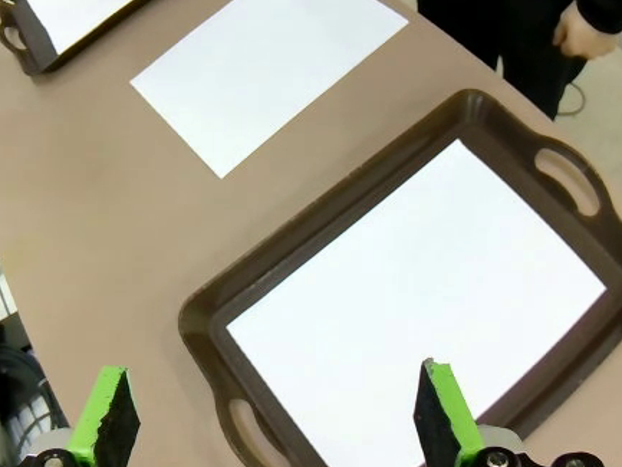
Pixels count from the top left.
Query: Can you tell me which is farther away, the surface at (412, 354) or the surface at (193, 250)?
Result: The surface at (193, 250)
Query: What distance separates the surface at (285, 201) from the surface at (193, 250)?
Result: 10.8 cm
Query: What's farther from the viewpoint: the surface at (588, 306) or the surface at (48, 15)?
Result: The surface at (48, 15)
